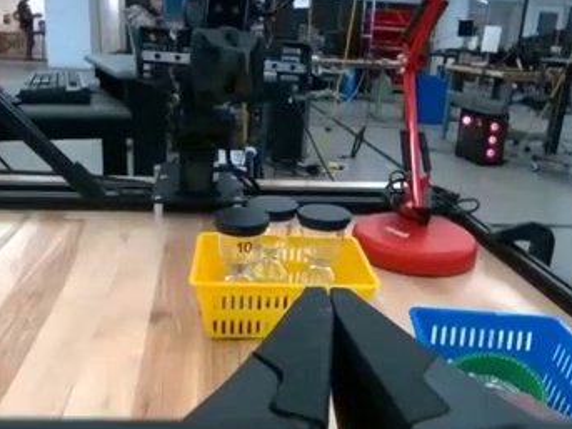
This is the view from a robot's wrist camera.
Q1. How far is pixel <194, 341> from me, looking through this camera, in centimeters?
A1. 44.5 centimeters

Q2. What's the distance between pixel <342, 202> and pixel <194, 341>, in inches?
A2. 15.7 inches

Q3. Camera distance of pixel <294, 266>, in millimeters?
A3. 526 millimeters

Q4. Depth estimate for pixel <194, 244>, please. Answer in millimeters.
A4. 643 millimeters

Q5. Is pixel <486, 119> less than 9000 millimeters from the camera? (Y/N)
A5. Y

